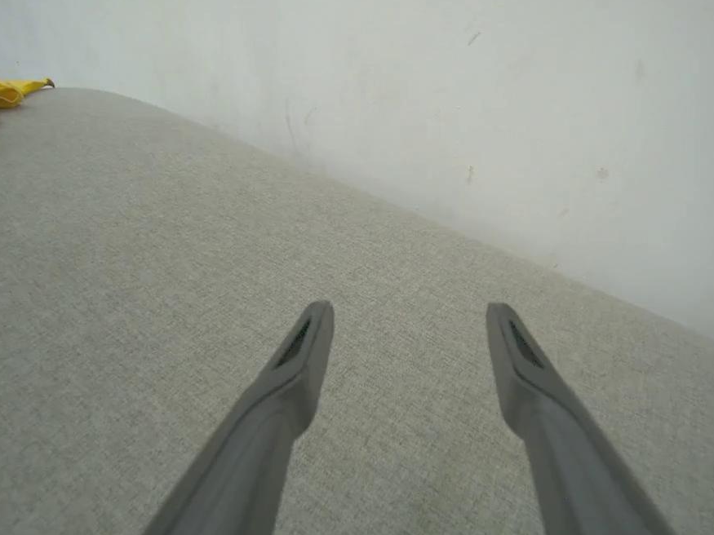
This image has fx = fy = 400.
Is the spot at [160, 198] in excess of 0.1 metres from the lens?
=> Yes
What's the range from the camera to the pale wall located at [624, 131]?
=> Approx. 0.315 metres
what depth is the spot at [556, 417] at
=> Approx. 0.066 metres
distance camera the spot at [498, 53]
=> Approx. 0.349 metres
